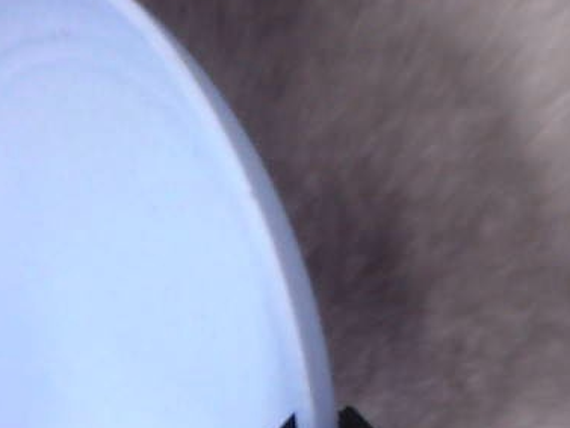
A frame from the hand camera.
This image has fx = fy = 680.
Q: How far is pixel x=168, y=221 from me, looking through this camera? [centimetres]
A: 14.6 centimetres
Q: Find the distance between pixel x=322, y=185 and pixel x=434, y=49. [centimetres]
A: 4.4 centimetres
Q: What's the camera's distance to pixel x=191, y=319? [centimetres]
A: 14.6 centimetres
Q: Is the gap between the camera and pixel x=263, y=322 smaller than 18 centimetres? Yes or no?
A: yes
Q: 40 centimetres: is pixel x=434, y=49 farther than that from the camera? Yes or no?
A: no
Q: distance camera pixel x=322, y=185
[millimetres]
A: 183 millimetres
